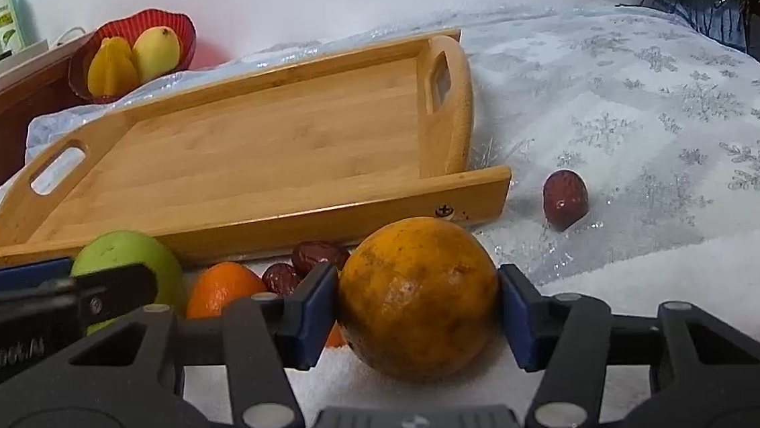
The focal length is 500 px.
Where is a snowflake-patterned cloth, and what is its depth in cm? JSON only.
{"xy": [689, 140], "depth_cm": 26.3}
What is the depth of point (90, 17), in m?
0.789
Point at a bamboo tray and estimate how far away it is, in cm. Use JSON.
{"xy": [339, 146], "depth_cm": 31.3}
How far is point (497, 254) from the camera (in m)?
0.215
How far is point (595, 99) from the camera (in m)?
0.323
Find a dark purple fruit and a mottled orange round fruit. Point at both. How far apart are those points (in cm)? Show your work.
Dark purple fruit: pixel (562, 192), depth ≈ 21.8 cm
Mottled orange round fruit: pixel (417, 289), depth ≈ 11.8 cm
Gap across the image ≈ 6.7 cm
Depth gap = 21.8 - 11.8 = 10.0 cm
Straight-line distance = sqrt(gap across the image^2 + depth gap^2) = sqrt(6.7^2 + 10.0^2) = 12.0 cm
